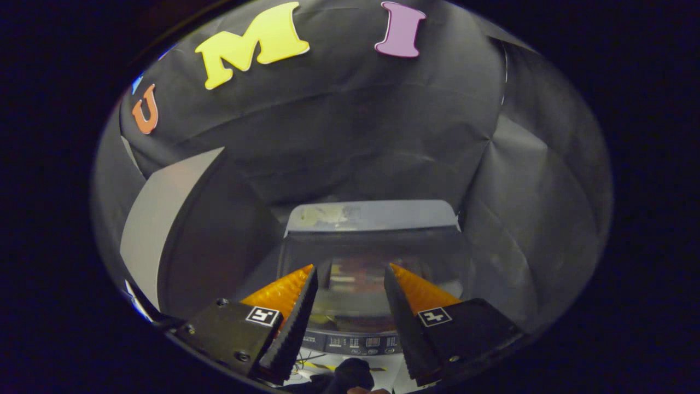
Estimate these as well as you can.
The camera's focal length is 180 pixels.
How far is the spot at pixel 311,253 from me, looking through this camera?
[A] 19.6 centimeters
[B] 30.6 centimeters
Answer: B
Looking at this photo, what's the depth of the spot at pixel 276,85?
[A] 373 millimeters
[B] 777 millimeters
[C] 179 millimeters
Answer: A
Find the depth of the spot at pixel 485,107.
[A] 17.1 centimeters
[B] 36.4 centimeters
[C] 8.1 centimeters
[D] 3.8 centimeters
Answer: B
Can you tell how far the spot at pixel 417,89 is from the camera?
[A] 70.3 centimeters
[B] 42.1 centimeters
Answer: B
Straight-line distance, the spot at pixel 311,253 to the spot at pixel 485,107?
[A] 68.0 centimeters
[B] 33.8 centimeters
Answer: A
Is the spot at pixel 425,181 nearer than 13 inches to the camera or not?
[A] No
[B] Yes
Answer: A
